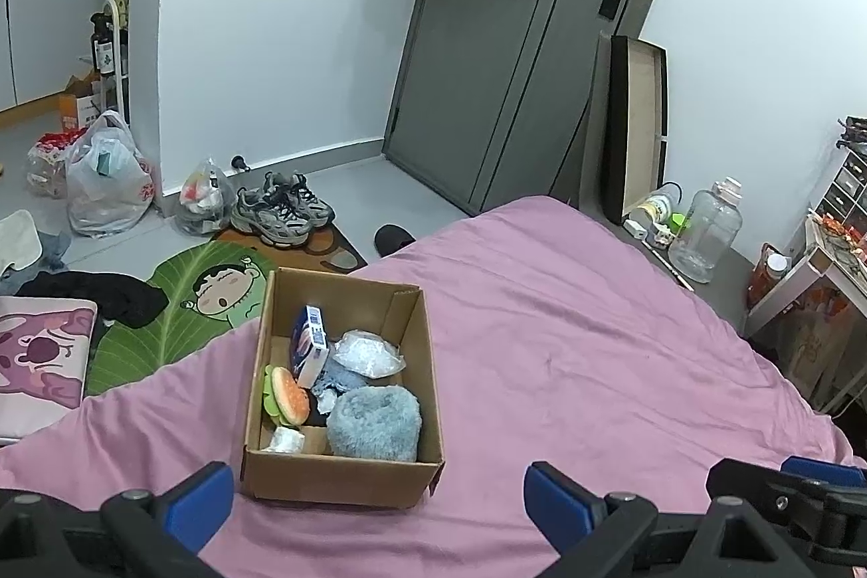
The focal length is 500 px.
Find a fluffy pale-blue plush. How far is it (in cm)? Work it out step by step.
Pixel: (372, 421)
Opposite edges: (327, 419), (421, 425)
Size in the image = √((421 - 327)² + (425 - 419)²) = 94 px
Real size ≈ 7.6 cm
Depth = focal length · real size / size in the image = 500 · 7.6 / 94 = 40.4 cm
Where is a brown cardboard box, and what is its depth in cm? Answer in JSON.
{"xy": [390, 310], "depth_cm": 49.9}
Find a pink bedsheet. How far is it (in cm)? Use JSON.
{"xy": [571, 355], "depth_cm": 58.5}
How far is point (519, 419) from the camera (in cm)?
50.9
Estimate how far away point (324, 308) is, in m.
0.493
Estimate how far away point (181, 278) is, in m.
1.169
